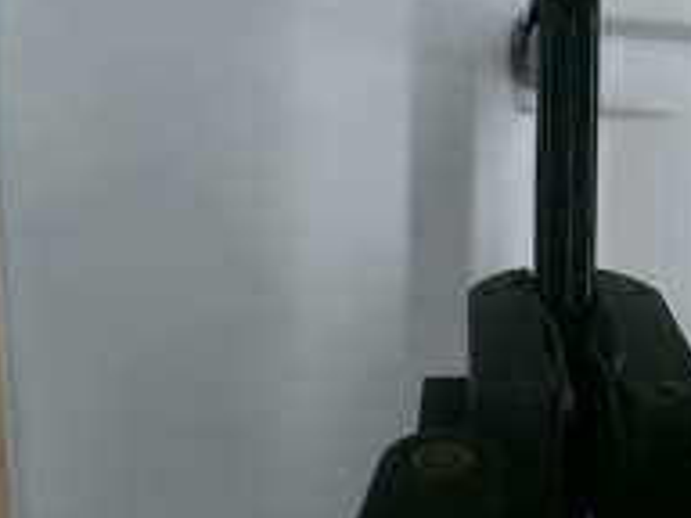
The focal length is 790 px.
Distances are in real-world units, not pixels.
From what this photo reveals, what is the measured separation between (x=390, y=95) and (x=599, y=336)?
0.654ft

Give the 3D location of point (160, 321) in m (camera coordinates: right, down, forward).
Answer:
(-0.061, 0.022, 0.283)

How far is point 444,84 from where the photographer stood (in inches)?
10.94

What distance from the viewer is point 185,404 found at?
284 mm

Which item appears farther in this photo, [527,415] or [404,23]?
[404,23]

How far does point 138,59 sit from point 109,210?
0.167ft

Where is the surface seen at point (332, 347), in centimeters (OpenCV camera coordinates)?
(-0.3, 3.2, 28.3)

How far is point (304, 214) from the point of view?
0.281 metres

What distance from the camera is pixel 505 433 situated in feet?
0.250

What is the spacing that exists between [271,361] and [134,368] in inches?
1.79

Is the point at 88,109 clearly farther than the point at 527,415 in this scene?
Yes

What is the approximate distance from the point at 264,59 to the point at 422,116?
0.186ft

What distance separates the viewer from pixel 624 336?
3.36 inches

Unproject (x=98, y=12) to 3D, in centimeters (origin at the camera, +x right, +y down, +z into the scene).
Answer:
(-7.8, -8.0, 27.8)

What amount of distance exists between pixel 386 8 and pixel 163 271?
0.118 metres

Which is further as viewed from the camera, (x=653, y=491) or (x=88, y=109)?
(x=88, y=109)

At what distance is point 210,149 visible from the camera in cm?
28.0

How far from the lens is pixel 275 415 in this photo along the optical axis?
28.5 centimetres

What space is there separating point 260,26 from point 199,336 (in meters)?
0.107

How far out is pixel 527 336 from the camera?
8.9cm

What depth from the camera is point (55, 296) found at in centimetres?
28.3
